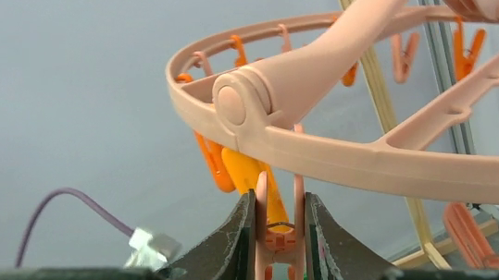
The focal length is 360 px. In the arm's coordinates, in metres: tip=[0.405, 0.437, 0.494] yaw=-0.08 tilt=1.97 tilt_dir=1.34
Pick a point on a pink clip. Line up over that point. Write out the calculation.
Pink clip: at (280, 249)
Going straight down, the gripper lands at: (282, 202)
Error right in the picture ~ -0.004 m
Error up in the picture ~ -0.018 m
Picture right, in the arm's axes = (cos(yaw), sin(yaw)) = (cos(-0.08), sin(-0.08)) = (0.997, -0.080)
Picture up, in the arm's axes = (-sin(yaw), cos(yaw)) = (0.080, 0.997)
Move = error right * picture right + error up * picture up = -0.004 * (0.997, -0.080) + (-0.018) * (0.080, 0.997) = (-0.005, -0.018) m
Target = tip + move = (0.405, 0.437) + (-0.005, -0.018) = (0.400, 0.419) m
Length of the move = sqrt((-0.005)**2 + (-0.018)**2) = 0.019 m
Lined up already (within 0.02 m)? 0.019 < 0.02, so yes
